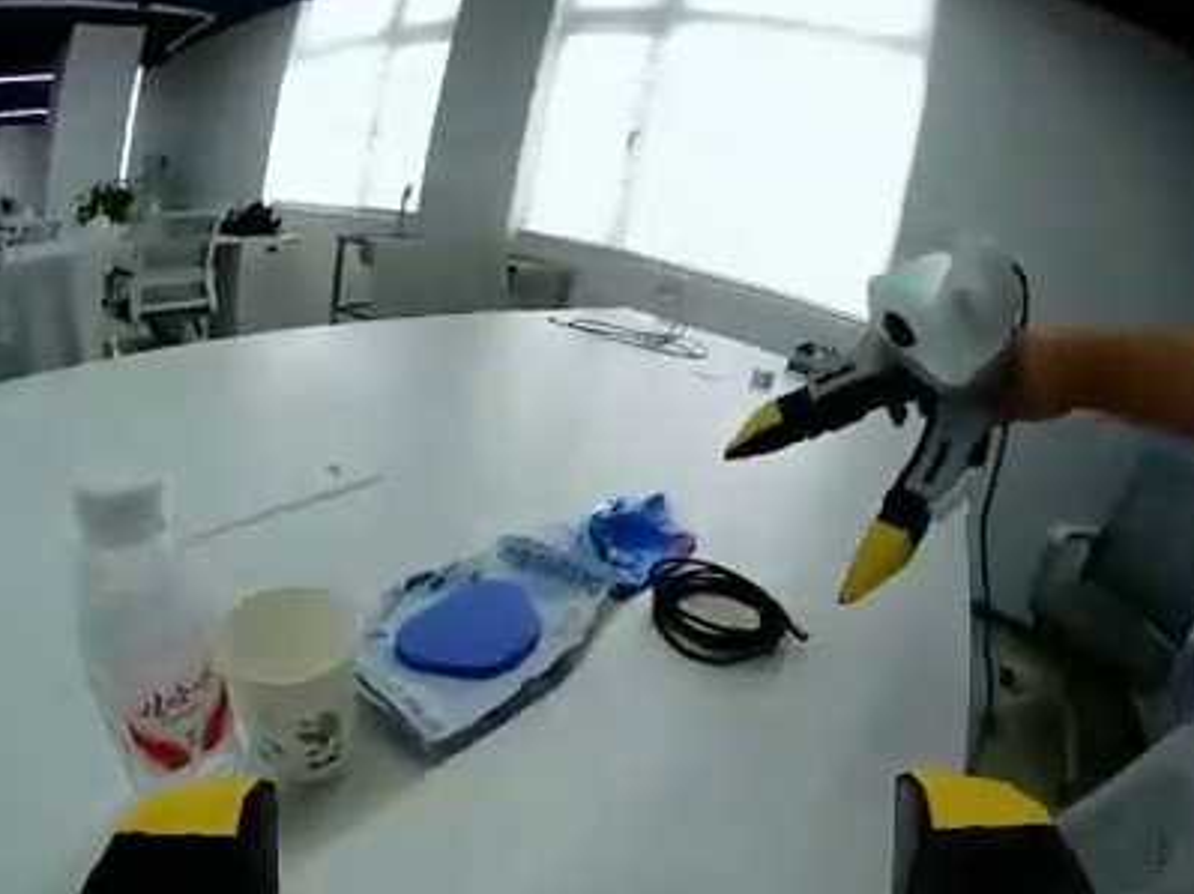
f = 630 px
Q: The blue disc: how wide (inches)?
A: 3.5 inches
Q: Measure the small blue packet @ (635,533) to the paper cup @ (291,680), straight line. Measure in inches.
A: 14.6 inches
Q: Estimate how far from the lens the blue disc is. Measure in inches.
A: 15.6 inches
